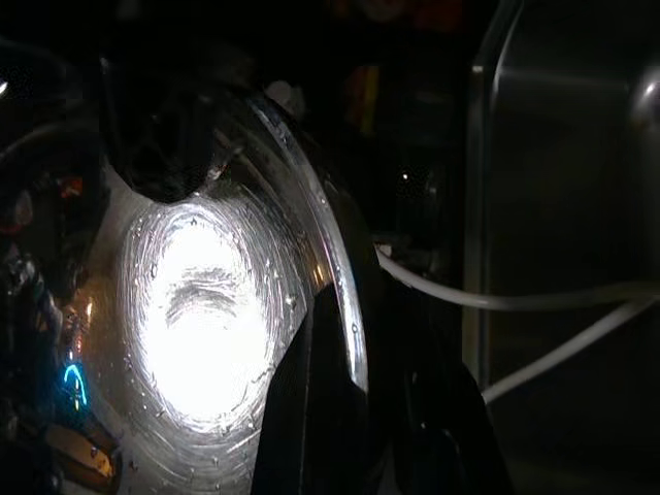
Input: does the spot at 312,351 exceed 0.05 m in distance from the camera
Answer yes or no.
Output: yes
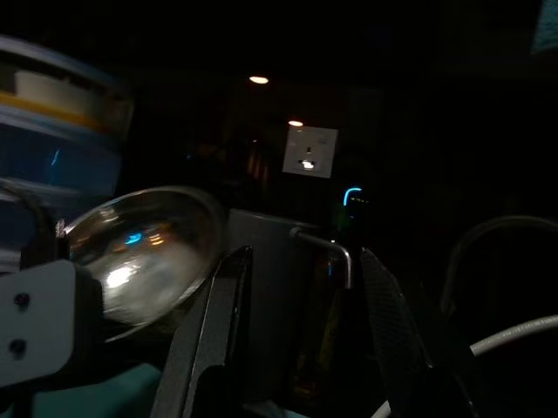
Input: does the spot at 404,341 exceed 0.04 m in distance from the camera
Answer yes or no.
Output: yes
